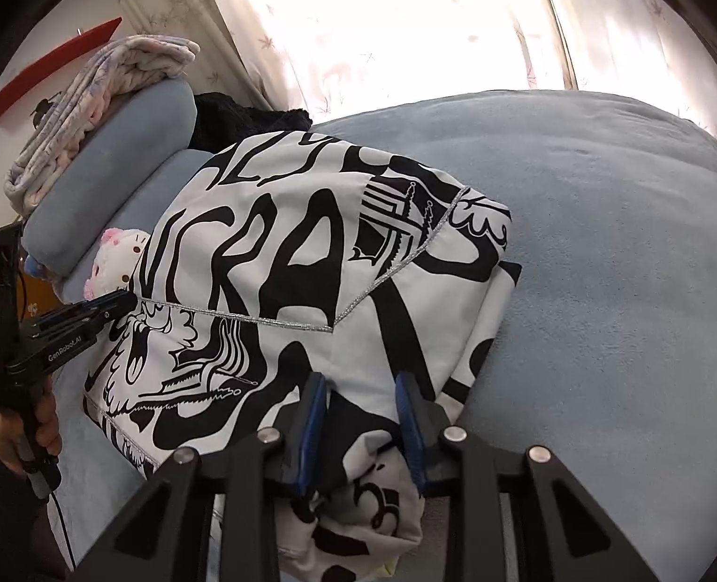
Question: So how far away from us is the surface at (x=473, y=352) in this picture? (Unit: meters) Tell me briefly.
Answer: About 0.121 m from the camera.

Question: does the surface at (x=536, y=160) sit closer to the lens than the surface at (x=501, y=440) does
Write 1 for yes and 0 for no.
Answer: 0

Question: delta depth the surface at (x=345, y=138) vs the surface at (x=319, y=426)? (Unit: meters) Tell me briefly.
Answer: Just about 0.569 m.

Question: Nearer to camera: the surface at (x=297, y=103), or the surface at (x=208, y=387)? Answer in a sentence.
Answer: The closer one is the surface at (x=208, y=387).

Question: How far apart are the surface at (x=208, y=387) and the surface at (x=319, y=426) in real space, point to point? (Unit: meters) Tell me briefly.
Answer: About 0.074 m, straight-line.

